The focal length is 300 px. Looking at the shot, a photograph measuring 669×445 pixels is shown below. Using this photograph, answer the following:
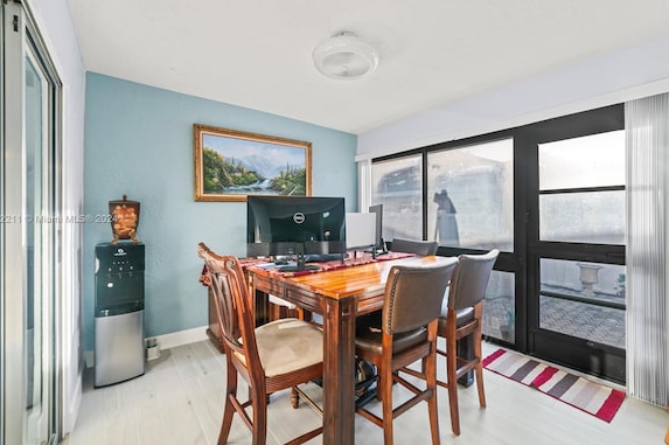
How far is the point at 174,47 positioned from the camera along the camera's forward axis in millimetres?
2197

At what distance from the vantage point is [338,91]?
9.76 ft

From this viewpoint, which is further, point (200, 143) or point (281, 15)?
point (200, 143)

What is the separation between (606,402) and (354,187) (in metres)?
3.48

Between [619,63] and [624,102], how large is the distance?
293 mm

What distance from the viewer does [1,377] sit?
1.05 meters

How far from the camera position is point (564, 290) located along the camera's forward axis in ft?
8.33

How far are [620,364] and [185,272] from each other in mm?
3844

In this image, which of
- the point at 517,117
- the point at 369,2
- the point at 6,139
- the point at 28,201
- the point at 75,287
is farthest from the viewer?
the point at 517,117

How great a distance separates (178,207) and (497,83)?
3.33 meters

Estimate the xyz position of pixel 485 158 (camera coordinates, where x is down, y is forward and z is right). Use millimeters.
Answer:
(-680, 3097, 1596)

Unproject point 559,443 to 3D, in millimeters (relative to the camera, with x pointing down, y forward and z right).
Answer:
(1263, 1685, 1294)

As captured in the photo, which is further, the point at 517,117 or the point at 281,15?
the point at 517,117

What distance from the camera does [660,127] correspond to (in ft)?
6.40

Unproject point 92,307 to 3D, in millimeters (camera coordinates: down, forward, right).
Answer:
(729, 2622, -2068)

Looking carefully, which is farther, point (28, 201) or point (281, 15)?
point (281, 15)

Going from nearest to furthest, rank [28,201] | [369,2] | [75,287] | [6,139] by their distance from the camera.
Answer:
1. [6,139]
2. [28,201]
3. [369,2]
4. [75,287]

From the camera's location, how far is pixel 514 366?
2.54 meters

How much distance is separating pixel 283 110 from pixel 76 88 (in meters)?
1.84

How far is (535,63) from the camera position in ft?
7.79

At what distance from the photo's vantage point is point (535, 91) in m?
2.58

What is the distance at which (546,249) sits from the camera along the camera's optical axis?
2.61 metres

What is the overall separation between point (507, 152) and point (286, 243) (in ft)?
7.84
